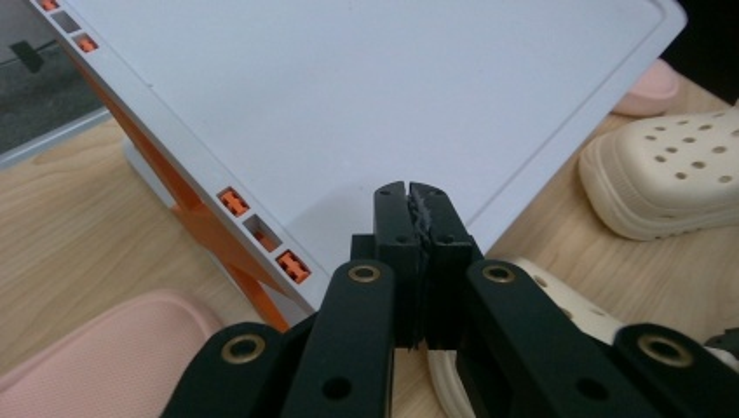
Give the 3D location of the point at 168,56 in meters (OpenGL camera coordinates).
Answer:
(-0.072, 0.054, -0.134)

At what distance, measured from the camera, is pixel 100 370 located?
208mm

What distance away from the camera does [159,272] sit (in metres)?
0.26

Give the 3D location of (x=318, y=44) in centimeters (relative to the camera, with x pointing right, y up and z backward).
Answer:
(-2.0, 6.4, -14.7)

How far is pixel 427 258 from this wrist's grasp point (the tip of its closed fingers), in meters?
0.03

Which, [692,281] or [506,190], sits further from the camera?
[692,281]

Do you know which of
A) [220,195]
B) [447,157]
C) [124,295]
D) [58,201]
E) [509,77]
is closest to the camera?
[220,195]

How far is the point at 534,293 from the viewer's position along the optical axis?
0.07 m

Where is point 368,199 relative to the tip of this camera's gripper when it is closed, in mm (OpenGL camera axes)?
(-10, 10, -6)

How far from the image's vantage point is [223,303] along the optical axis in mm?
261

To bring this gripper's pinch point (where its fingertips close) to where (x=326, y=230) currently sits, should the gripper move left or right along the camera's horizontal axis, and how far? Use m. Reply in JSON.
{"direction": "left", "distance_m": 0.022}

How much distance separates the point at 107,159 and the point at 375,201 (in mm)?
298

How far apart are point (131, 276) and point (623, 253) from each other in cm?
39.0

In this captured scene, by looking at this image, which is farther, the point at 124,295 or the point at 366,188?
the point at 124,295

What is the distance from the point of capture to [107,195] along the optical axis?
0.939 ft

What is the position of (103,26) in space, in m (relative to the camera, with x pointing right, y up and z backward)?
(-0.096, 0.066, -0.136)

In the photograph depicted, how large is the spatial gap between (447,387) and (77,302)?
0.819 feet

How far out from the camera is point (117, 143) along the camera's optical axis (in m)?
0.31

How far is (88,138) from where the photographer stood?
12.09 inches

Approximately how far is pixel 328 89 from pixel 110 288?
221mm

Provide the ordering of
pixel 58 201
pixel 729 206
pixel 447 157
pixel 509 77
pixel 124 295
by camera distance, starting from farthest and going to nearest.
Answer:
pixel 729 206
pixel 58 201
pixel 124 295
pixel 509 77
pixel 447 157

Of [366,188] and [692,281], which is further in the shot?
[692,281]

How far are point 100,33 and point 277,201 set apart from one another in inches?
3.68

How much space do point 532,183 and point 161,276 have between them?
0.25 m

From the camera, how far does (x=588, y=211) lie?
1.119ft

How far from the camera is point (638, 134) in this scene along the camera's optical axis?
0.31 metres

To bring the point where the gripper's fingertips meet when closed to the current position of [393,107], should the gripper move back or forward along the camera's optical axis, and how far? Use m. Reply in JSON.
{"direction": "forward", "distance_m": 0.025}
